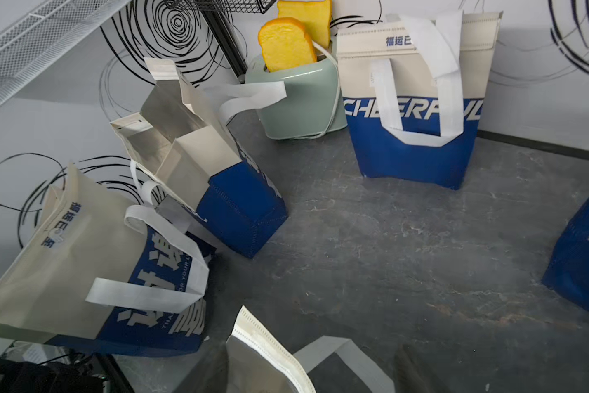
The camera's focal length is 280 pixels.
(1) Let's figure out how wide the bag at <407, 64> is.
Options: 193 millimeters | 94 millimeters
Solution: 193 millimeters
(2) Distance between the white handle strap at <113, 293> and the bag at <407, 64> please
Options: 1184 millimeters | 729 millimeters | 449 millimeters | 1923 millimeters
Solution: 449 millimeters
